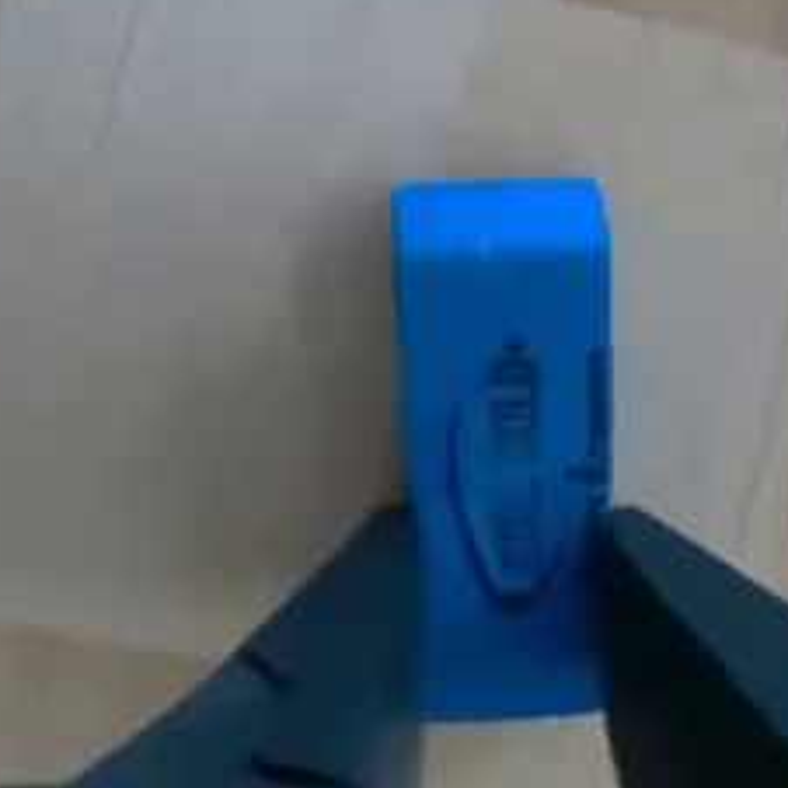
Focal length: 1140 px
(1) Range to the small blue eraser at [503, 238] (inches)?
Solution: 4
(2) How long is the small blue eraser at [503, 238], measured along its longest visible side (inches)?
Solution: 2
